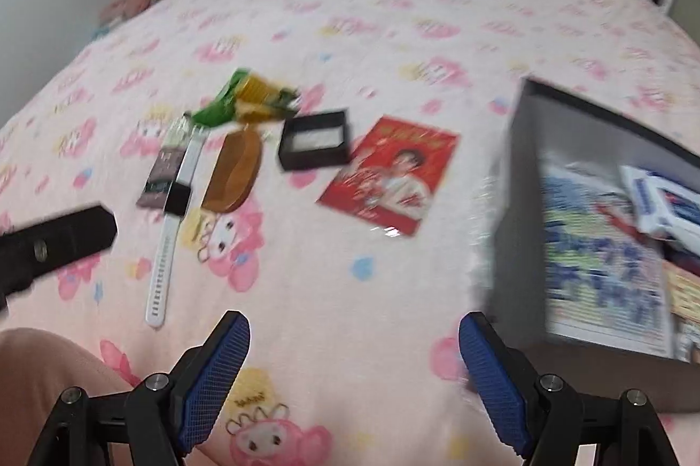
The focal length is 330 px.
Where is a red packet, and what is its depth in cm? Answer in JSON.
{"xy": [389, 177], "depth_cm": 29.5}
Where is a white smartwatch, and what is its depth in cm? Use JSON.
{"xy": [170, 230], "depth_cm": 27.5}
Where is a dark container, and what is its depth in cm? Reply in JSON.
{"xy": [517, 236], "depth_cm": 18.8}
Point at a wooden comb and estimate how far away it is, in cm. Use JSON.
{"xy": [234, 172], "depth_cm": 31.3}
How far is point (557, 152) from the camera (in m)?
0.278
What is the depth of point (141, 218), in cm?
28.3
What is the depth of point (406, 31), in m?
0.486
